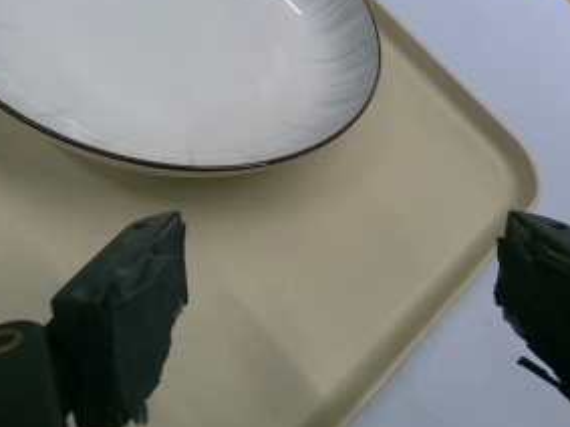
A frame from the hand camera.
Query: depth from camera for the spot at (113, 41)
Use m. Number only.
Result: 0.204
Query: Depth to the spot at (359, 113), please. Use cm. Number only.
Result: 17.8
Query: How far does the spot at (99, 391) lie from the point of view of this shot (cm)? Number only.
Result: 6.9
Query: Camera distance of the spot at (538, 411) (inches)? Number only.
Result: 7.0
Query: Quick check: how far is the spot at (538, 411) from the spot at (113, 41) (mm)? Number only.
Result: 247
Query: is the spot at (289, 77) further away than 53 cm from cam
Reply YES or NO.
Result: NO
